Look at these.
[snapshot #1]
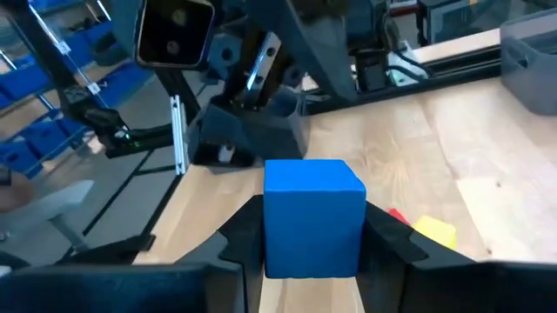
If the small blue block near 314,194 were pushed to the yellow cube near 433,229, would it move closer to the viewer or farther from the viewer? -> Farther
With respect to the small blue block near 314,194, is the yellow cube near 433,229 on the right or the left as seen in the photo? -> Right
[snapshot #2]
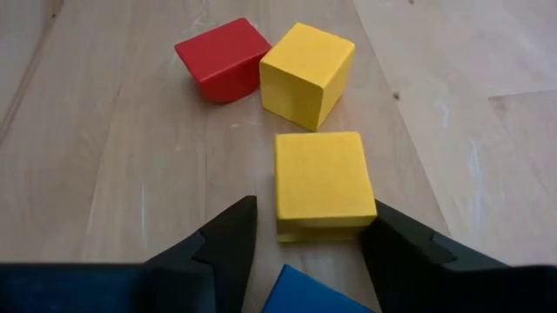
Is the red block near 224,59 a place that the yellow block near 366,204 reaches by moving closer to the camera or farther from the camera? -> Farther
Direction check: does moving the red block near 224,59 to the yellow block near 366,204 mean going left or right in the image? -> Right
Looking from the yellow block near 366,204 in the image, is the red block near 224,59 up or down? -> Up
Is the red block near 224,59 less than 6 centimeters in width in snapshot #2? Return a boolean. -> True
